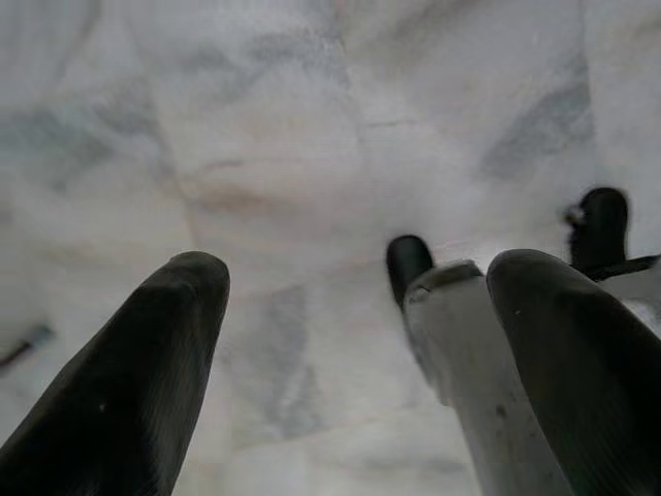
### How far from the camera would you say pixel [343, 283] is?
Its depth is about 635 millimetres.

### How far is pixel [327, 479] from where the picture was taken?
Maybe 690 millimetres.

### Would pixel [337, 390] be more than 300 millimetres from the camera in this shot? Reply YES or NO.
YES.

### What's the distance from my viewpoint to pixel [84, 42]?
Its depth is about 597 millimetres.

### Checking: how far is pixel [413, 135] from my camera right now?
Looks like 597 millimetres.

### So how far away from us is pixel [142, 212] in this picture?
Pixel [142, 212] sits about 633 millimetres away.

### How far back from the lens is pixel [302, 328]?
Roughly 649 millimetres.

